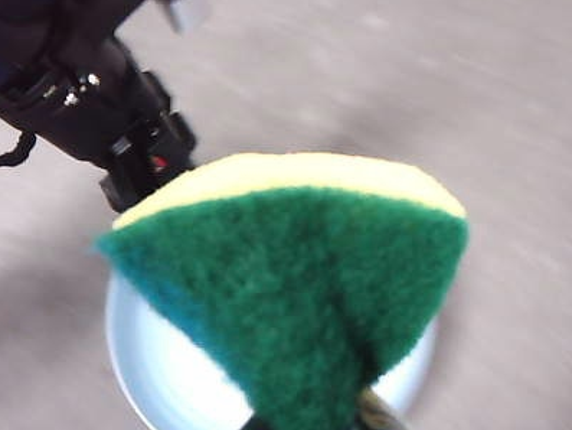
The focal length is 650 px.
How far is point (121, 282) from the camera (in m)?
0.492
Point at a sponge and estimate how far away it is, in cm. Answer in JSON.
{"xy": [296, 286], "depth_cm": 9.5}
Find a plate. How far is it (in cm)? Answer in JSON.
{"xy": [172, 373], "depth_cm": 45.4}
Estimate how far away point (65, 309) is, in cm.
50.3
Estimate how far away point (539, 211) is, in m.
0.516
